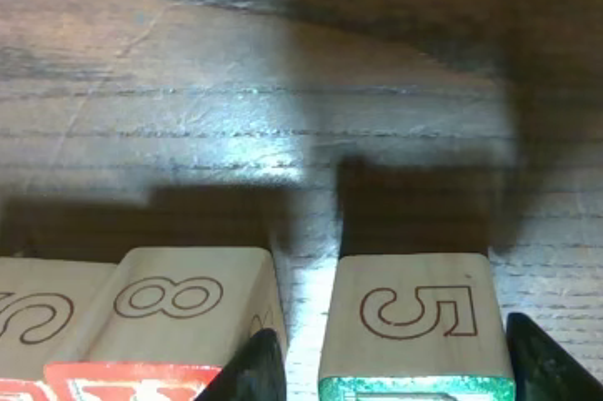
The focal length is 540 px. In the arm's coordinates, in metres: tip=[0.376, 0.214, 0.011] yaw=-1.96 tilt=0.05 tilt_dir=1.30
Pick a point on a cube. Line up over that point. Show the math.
Cube: at (413, 356)
Going straight down, the gripper lands at: (377, 367)
Offset right in the image ≈ 0.007 m
Offset up in the image ≈ 0.010 m
Image right, in the arm's axes = (cos(yaw), sin(yaw)) = (cos(-1.96), sin(-1.96)) = (-0.379, -0.925)
Image up, in the arm's axes = (-sin(yaw), cos(yaw)) = (0.925, -0.379)
Move = offset right × image right + offset up × image up = 0.007 × (-0.379, -0.925) + 0.010 × (0.925, -0.379) = (0.007, -0.010) m
Goal = tip + move = (0.376, 0.214) + (0.007, -0.010) = (0.383, 0.204) m
Distance to move = √(0.007² + (-0.010)²) = 0.012 m
Lined up to begin with (within 0.02 m)? 0.012 < 0.02, so yes
